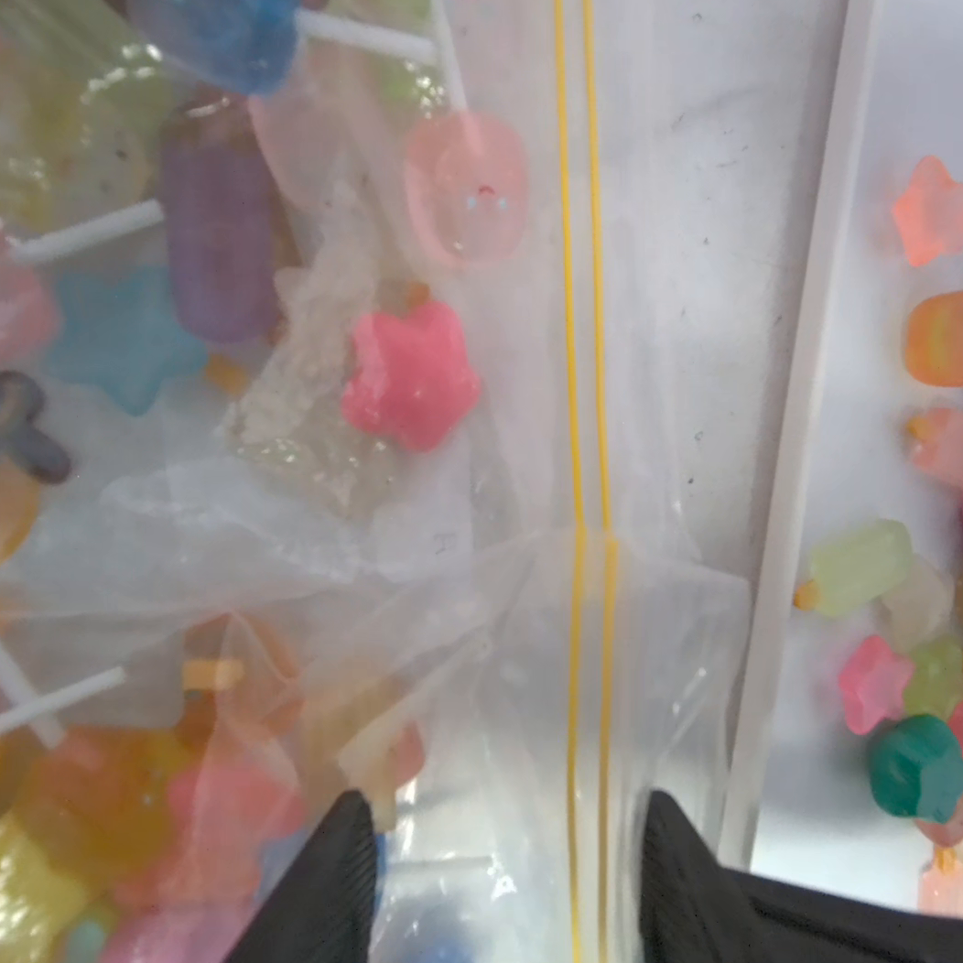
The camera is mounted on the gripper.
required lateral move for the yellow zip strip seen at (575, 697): Right.
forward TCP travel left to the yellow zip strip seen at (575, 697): 1.2 inches.
